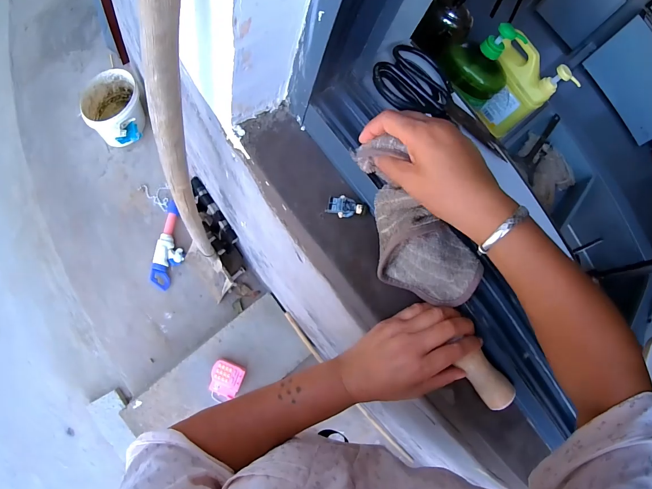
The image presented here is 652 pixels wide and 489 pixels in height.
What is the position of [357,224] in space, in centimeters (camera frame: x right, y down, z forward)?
(3.4, -2.2, 37.8)

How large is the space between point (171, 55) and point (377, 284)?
1.000 feet

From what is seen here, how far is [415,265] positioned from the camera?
34.0 centimetres

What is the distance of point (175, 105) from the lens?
1.015 feet

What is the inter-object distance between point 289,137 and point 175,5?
211 millimetres

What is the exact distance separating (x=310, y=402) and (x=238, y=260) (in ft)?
3.553

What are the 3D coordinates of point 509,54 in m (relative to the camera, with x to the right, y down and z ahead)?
(0.330, -0.339, 0.500)

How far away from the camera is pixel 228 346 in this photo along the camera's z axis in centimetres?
114.1

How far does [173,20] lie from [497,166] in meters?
0.400

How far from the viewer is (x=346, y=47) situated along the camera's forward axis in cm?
31.8

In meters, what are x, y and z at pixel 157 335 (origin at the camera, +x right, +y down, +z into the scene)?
(-0.656, 0.367, 1.224)

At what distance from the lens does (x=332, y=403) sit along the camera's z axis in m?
0.338

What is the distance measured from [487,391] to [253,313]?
0.969 m

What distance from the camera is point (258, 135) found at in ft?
1.254

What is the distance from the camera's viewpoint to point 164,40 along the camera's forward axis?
0.224 metres

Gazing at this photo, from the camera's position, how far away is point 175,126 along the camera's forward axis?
34.4cm

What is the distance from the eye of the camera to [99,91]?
122.0 centimetres
